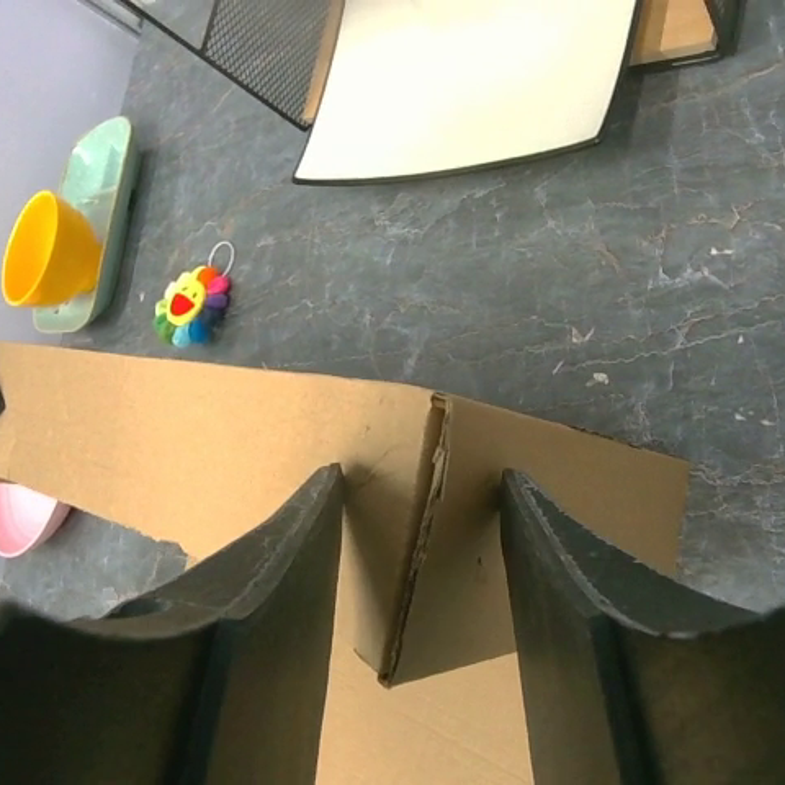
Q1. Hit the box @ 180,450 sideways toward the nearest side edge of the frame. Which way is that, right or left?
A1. left

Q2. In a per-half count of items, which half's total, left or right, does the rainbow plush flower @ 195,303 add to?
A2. left

